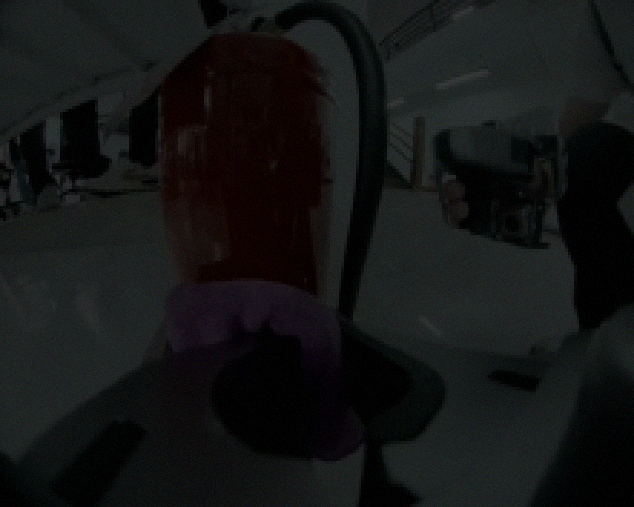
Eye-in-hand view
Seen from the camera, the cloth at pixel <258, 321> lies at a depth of 8 cm.
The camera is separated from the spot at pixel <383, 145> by 7 cm.
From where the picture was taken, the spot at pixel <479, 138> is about 8 cm away.
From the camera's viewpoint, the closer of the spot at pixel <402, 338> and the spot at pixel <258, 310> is the spot at pixel <258, 310>.
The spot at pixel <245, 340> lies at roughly 8 cm from the camera.
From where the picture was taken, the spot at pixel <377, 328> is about 40 cm away.
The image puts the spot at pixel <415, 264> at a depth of 64 cm.
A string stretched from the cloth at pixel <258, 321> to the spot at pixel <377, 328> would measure 39 cm.
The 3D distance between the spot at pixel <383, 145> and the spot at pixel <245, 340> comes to 11 cm.
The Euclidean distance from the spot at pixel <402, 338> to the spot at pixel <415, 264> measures 36 cm.
